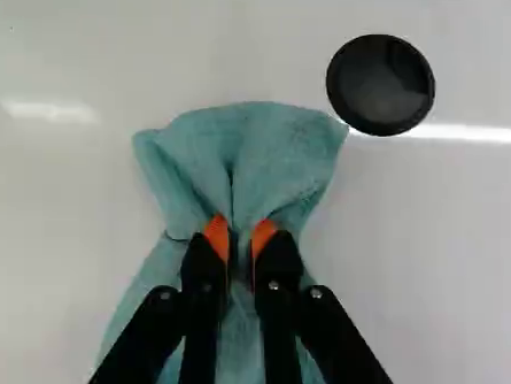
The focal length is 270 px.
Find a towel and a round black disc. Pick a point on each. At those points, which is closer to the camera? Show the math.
Towel: pixel (245, 159), depth: about 17.8 cm
Round black disc: pixel (379, 84), depth: about 22.9 cm
Depths: 17.8 < 22.9
Closer: towel
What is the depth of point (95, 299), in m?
0.207
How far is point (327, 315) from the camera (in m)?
0.112
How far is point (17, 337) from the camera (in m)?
0.204
